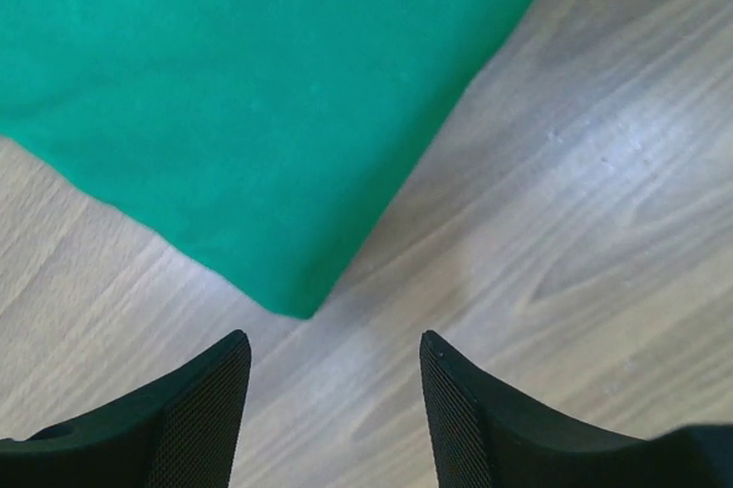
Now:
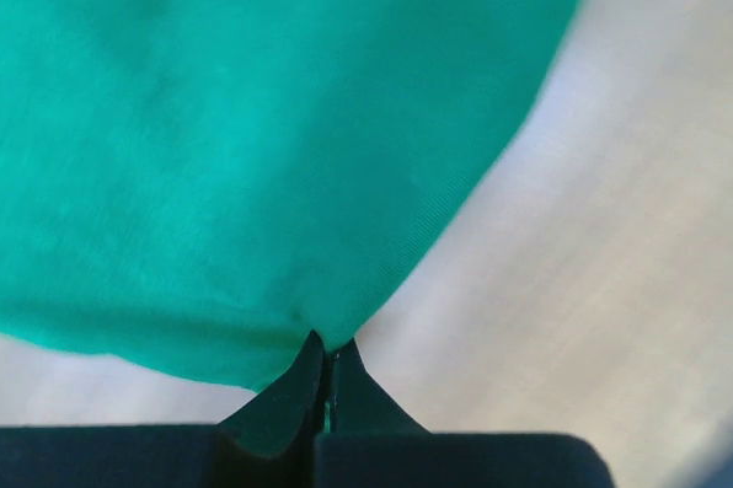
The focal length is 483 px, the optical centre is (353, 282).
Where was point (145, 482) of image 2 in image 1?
on the gripper
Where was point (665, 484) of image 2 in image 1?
out of view
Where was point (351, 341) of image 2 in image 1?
on the gripper
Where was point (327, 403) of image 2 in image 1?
on the gripper
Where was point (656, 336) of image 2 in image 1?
out of view
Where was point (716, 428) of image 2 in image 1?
out of view
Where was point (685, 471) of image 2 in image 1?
out of view
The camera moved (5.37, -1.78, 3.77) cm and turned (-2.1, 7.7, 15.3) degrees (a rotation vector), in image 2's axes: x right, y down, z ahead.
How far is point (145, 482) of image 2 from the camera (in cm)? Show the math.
Same point in image 1: it moves with the camera, so can't triangulate
Depth by eye ≈ 3.1 cm
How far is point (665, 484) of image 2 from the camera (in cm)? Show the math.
Same point in image 1: out of view, so can't triangulate
Depth by eye ≈ 20.7 cm
